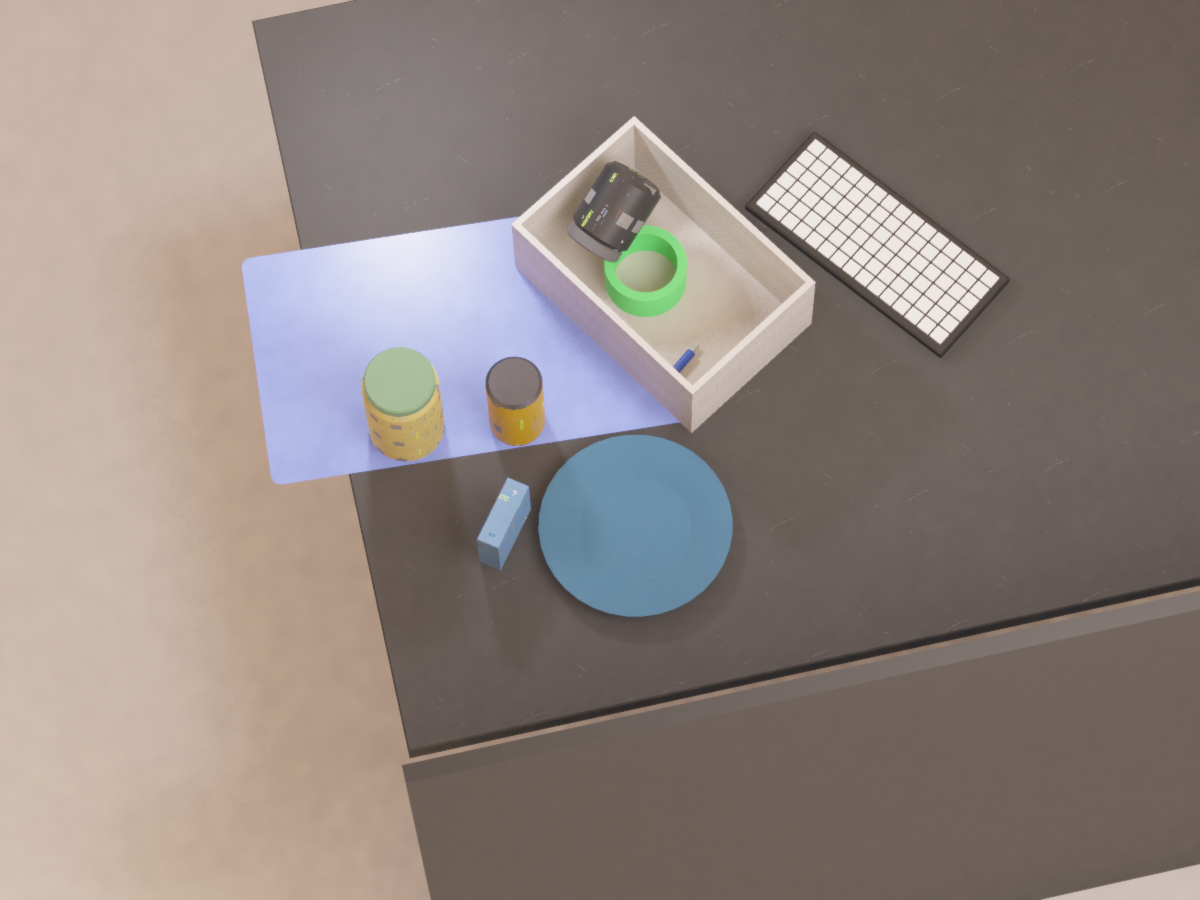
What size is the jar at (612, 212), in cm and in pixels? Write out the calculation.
Real span ≈ 10.7 cm
Endpoints: (588, 250), (638, 173)
Apparent span = √((638 - 588)² + (250 - 173)²) = 92 px
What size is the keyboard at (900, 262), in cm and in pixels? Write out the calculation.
Real span ≈ 30.1 cm
Endpoints: (779, 169), (975, 319)
Apparent span = √((975 - 779)² + (319 - 169)²) = 247 px
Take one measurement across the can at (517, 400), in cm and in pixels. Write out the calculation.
Real span ≈ 6.4 cm
Endpoints: (487, 403), (543, 399)
Apparent span = √((543 - 487)² + (403 - 399)²) = 56 px
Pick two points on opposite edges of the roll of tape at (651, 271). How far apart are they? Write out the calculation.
Real span ≈ 10.5 cm
Endpoints: (615, 304), (681, 245)
Apparent span = √((681 - 615)² + (304 - 245)²) = 89 px
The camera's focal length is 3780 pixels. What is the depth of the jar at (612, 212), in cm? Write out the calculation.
Depth = focal length · real span / apparent span = 3780 · 10.7 / 92 = 439.6 cm
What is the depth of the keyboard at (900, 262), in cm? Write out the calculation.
Depth = focal length · real span / apparent span = 3780 · 30.1 / 247 = 460.6 cm
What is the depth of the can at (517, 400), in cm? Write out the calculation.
Depth = focal length · real span / apparent span = 3780 · 6.4 / 56 = 432.0 cm
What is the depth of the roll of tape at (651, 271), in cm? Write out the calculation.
Depth = focal length · real span / apparent span = 3780 · 10.5 / 89 = 446.0 cm
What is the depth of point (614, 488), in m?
4.408
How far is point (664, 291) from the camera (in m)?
4.447
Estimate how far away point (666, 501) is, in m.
4.401
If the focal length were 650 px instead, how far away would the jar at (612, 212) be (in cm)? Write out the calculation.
Depth = focal length · real span / apparent span = 650 · 10.7 / 92 = 75.6 cm
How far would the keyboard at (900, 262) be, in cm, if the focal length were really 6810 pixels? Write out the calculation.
Depth = focal length · real span / apparent span = 6810 · 30.1 / 247 = 829.9 cm
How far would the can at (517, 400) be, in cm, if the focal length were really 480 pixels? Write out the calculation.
Depth = focal length · real span / apparent span = 480 · 6.4 / 56 = 54.9 cm
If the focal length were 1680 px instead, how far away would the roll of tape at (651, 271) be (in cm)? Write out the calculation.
Depth = focal length · real span / apparent span = 1680 · 10.5 / 89 = 198.2 cm
